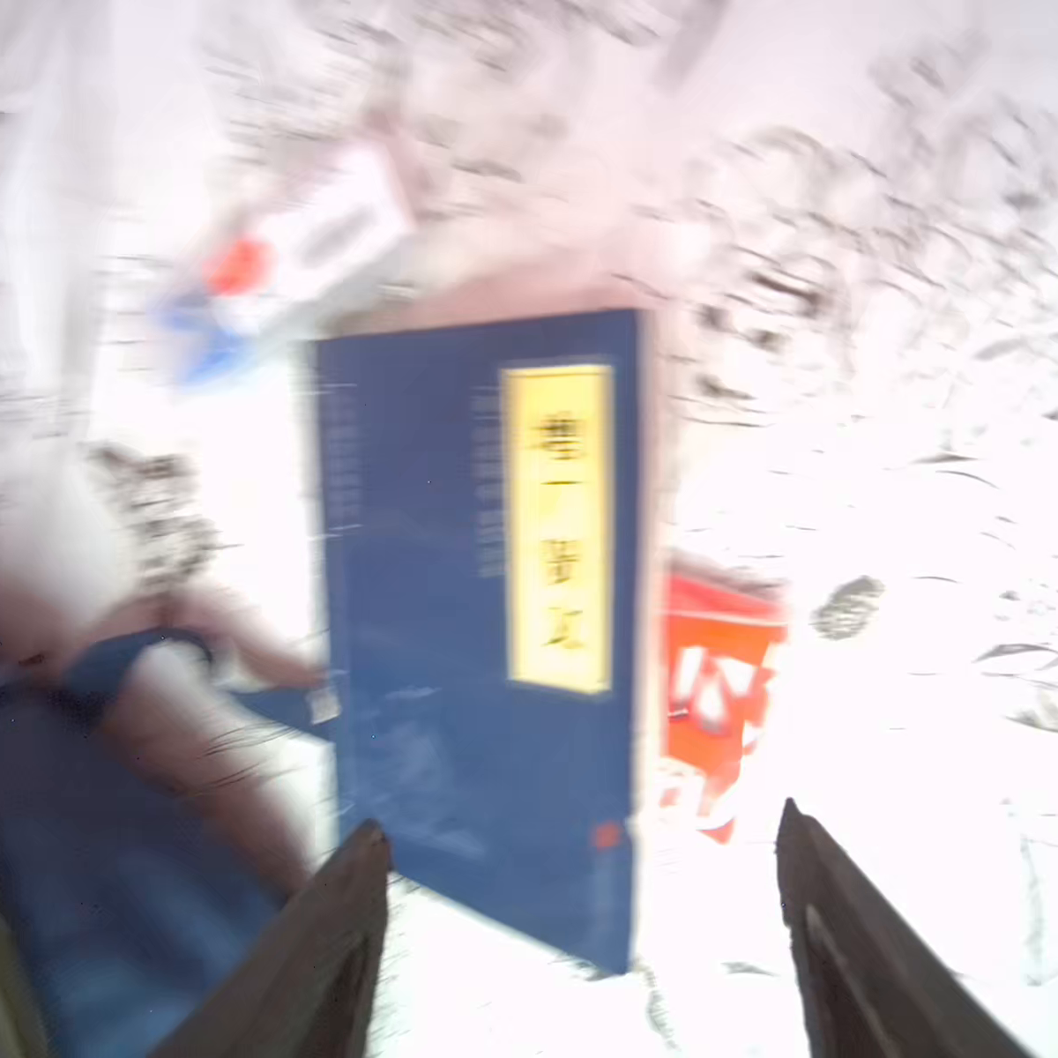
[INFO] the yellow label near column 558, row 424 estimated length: 9 centimeters
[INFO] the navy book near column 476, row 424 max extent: 18 centimeters
